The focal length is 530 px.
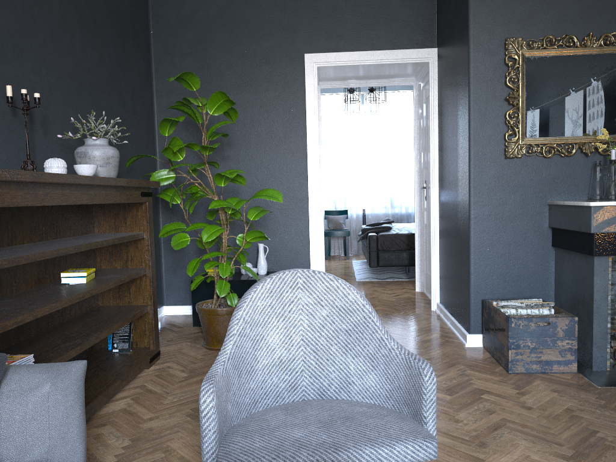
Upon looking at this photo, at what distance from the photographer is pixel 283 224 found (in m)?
4.79

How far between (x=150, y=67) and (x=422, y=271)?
3.33 metres

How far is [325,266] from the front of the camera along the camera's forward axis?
26.1 feet

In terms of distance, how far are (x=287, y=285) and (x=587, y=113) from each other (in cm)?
275

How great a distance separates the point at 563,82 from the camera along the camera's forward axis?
3444 mm

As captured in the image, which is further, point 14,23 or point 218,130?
point 218,130

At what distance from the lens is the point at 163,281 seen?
489 cm

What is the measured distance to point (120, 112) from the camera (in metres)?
4.02

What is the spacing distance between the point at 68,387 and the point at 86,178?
50.6 inches

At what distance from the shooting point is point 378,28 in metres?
4.60

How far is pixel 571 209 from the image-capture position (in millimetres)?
3190

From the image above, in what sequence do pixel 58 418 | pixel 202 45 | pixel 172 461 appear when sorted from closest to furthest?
pixel 58 418
pixel 172 461
pixel 202 45

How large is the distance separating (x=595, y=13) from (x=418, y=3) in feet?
5.13

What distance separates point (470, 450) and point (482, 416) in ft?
1.18

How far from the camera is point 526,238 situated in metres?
3.56

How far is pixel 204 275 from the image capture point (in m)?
4.63

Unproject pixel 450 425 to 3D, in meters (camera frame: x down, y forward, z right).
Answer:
(0.84, 2.40, 0.64)

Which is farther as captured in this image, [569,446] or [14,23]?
[14,23]

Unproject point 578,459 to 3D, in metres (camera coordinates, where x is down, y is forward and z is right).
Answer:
(0.85, 2.07, 1.05)

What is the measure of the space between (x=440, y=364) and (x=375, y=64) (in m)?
2.68

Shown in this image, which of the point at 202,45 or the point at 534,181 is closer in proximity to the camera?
the point at 534,181

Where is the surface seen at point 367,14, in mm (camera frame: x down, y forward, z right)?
(-1942, 4596, 511)

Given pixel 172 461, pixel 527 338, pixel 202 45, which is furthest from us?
pixel 202 45
